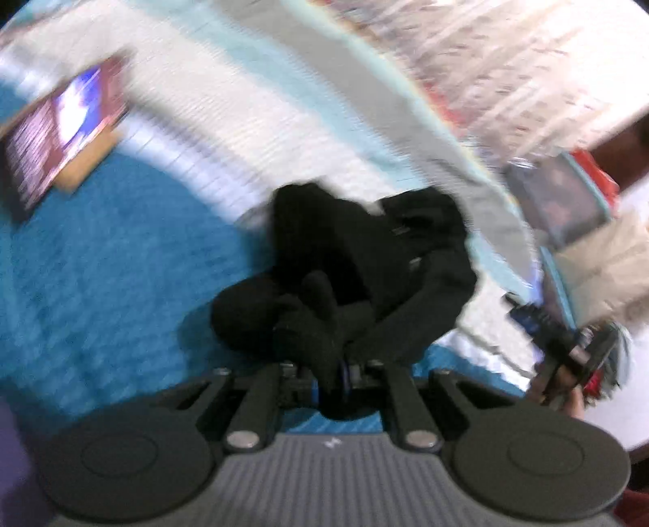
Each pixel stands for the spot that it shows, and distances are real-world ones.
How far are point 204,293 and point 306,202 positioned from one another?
0.317 ft

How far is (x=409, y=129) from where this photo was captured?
24.70 inches

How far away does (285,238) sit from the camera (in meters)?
0.21

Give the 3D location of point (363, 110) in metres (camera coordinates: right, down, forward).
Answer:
(0.062, -0.339, 0.540)

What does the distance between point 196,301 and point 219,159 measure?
144 mm

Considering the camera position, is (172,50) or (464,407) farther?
(172,50)

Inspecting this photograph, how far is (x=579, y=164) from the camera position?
1.13 metres

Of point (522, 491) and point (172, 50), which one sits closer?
point (522, 491)

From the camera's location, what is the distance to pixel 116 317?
147mm

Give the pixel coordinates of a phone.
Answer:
[61, 130]

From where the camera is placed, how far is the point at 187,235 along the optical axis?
0.681 ft

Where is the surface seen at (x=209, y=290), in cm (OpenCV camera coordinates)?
(-8.8, 0.8, 20.5)

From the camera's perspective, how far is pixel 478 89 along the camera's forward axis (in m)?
1.08

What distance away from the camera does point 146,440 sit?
5.2 cm

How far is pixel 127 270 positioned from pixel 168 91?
214mm

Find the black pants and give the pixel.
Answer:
(365, 268)

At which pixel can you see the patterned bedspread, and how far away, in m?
[102, 284], 0.146 m

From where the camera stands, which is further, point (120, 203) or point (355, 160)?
point (355, 160)

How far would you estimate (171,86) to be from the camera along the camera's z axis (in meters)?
0.25

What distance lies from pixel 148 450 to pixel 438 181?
0.72 metres
